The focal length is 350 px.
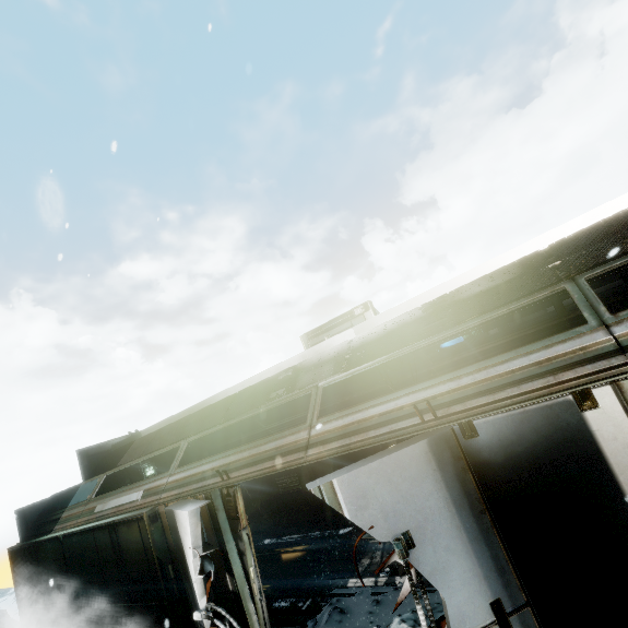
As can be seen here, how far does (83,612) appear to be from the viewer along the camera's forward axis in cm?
737

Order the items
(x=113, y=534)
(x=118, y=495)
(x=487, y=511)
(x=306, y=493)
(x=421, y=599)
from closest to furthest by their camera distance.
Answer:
(x=487, y=511)
(x=421, y=599)
(x=113, y=534)
(x=118, y=495)
(x=306, y=493)

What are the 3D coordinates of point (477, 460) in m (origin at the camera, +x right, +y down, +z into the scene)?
(1.58, 1.42, 3.29)

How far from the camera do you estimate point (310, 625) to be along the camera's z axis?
20.7ft

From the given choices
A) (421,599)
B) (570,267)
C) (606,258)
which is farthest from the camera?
(421,599)

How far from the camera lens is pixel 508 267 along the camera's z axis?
5.49 metres

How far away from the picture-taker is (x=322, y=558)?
8929 millimetres

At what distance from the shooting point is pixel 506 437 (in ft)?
10.3

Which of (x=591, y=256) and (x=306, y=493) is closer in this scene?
(x=591, y=256)

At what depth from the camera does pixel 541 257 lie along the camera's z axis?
5150 mm

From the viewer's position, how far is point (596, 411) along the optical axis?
2789mm

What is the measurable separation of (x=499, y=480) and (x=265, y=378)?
19.5 feet

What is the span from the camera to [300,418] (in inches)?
520

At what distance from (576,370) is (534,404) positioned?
0.49 m

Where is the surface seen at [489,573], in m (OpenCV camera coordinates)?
(1.57, 2.33, 3.01)

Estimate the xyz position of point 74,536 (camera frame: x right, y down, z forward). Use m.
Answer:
(-5.12, 4.81, 7.53)

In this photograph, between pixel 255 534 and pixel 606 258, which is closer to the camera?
pixel 606 258

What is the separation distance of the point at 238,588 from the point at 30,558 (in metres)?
7.52

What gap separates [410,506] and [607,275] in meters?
7.79

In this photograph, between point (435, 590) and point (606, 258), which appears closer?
point (606, 258)

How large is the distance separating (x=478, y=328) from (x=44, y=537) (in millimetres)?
12077

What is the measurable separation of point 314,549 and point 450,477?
8.34 metres

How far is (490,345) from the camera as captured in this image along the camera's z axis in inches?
375
